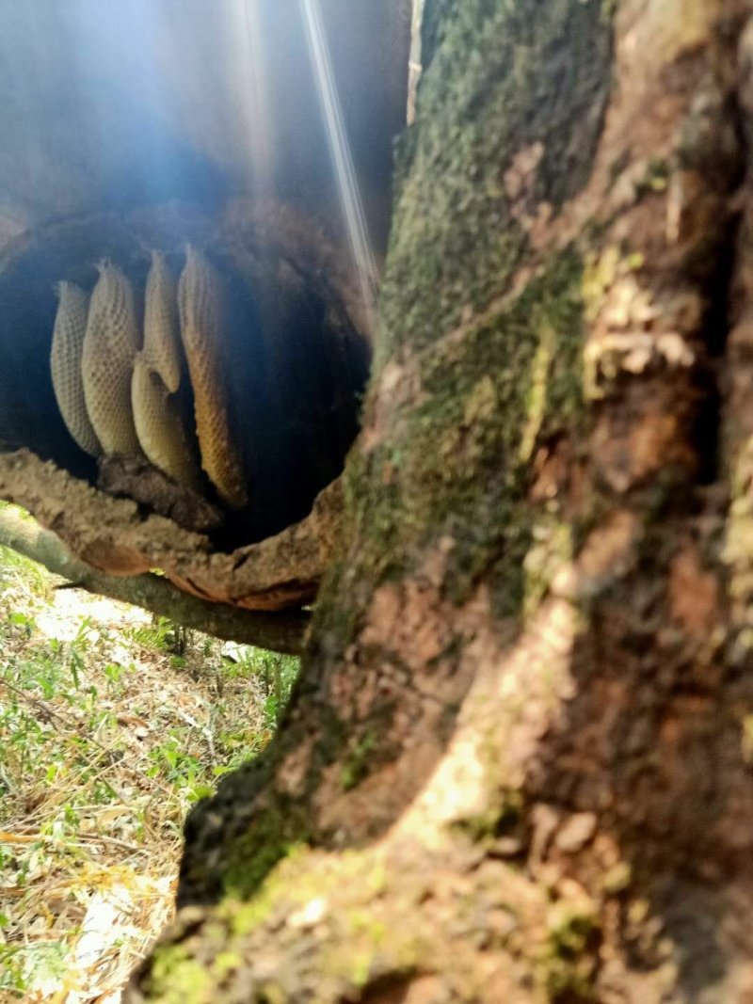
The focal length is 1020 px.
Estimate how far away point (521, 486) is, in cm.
49.8
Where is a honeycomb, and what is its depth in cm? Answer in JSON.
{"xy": [210, 375], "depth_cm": 82.5}
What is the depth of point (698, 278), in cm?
45.5
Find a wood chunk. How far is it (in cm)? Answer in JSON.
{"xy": [156, 492], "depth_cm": 82.0}
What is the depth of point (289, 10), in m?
0.659
